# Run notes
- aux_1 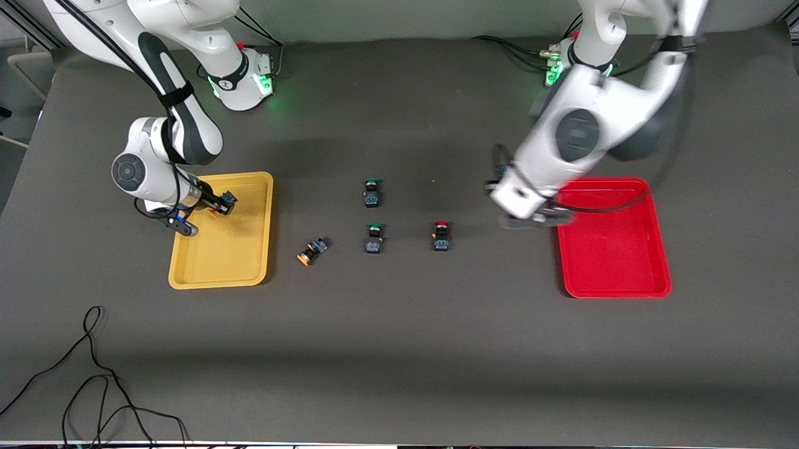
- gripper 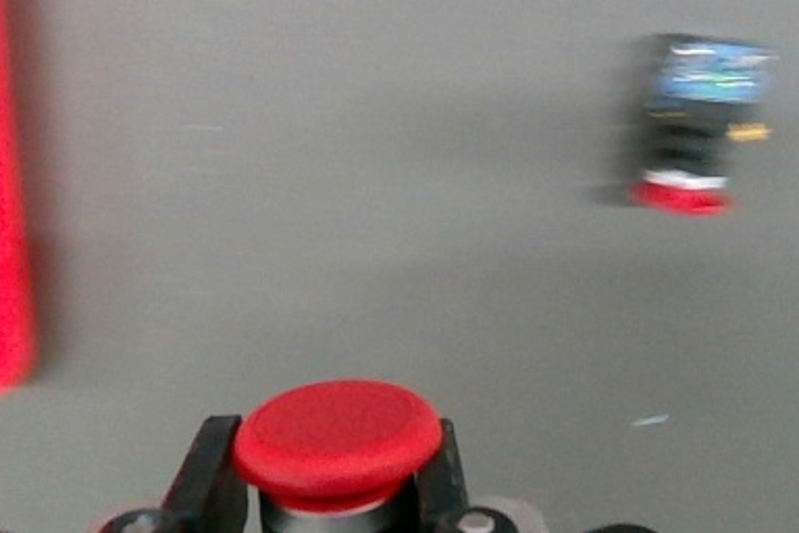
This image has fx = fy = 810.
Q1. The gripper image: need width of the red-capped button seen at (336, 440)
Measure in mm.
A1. 36

